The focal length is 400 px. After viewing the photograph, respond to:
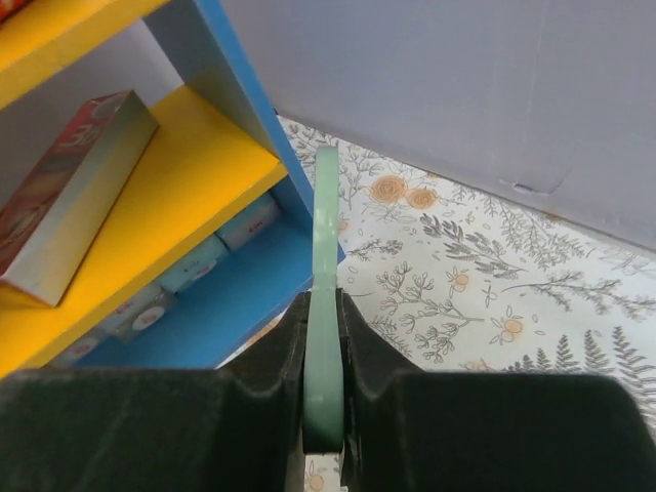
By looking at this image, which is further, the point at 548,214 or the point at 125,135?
the point at 548,214

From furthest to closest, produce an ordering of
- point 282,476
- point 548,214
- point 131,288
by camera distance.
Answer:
1. point 548,214
2. point 131,288
3. point 282,476

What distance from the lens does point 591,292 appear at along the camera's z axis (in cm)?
31.6

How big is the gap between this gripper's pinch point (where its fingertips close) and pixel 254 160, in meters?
0.18

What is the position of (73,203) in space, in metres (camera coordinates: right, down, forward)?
(-0.185, -0.034, 0.289)

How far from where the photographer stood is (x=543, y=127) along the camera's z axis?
323 millimetres

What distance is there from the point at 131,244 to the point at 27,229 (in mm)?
65

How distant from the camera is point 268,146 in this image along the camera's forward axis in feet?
0.96

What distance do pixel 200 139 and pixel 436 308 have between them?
0.815 ft

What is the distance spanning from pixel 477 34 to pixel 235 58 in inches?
7.48

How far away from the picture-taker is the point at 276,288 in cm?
39.6

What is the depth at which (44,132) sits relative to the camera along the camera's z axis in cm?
44.8

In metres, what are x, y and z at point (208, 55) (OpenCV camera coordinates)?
(-0.076, -0.123, 0.254)

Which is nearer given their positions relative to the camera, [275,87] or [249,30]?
[249,30]

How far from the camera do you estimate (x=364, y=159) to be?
47.7cm

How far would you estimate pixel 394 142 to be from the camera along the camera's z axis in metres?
0.46

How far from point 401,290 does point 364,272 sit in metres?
0.04

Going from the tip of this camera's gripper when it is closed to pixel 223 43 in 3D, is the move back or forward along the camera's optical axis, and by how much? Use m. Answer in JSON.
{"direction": "forward", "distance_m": 0.073}

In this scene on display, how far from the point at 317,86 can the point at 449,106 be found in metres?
0.19

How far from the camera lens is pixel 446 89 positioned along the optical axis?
362 millimetres

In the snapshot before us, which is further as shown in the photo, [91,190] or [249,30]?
[249,30]

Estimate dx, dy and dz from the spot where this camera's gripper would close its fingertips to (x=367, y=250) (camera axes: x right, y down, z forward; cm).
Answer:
(4.0, -1.9, 25.3)

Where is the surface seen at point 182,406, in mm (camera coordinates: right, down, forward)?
(-12, 13, 33)

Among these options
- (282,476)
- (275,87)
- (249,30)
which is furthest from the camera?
(275,87)

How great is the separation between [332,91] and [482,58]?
0.666ft

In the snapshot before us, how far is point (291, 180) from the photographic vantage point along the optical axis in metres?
0.31

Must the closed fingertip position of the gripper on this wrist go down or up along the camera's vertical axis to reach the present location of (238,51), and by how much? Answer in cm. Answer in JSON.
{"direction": "up", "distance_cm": 13.3}
